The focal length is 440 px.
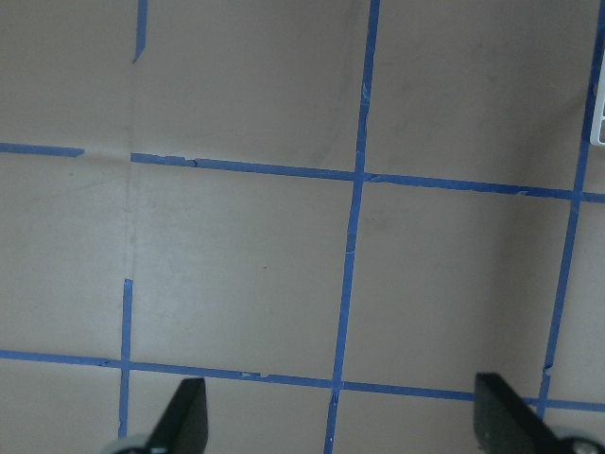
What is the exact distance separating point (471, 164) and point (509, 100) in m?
0.076

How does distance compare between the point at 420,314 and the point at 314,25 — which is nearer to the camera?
the point at 314,25

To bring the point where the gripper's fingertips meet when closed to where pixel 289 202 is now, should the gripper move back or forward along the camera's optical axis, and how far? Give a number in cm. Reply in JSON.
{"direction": "forward", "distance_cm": 32.6}

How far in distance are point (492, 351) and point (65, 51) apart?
1.896ft

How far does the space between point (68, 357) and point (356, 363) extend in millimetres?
339

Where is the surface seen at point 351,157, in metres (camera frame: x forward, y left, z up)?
(0.478, -0.052, 0.078)

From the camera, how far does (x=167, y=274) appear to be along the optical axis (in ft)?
1.640

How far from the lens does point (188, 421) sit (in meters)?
0.126

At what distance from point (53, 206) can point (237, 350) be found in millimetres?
264

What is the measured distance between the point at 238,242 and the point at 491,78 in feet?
1.063

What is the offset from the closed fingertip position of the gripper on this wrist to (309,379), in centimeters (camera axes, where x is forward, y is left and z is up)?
(35.5, 0.5, -11.9)

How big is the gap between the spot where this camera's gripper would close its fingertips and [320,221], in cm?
33.5

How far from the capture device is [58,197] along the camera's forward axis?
0.490 m

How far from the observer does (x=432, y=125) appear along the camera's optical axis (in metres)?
0.471

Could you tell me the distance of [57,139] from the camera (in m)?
0.481

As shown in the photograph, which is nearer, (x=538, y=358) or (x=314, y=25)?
(x=314, y=25)

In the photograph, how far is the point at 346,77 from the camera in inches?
18.34

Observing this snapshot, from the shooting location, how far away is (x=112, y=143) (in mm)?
481

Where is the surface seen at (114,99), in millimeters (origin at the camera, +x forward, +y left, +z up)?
(474, 204, 140)

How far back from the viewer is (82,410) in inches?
20.68

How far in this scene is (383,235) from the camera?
489 mm

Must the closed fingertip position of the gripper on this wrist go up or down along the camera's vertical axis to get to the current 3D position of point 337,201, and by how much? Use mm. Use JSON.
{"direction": "up", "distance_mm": 87}

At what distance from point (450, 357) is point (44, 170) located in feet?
1.658

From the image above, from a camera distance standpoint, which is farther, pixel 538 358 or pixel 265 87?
pixel 538 358

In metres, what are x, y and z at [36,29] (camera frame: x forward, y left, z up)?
(0.465, 0.285, 0.212)
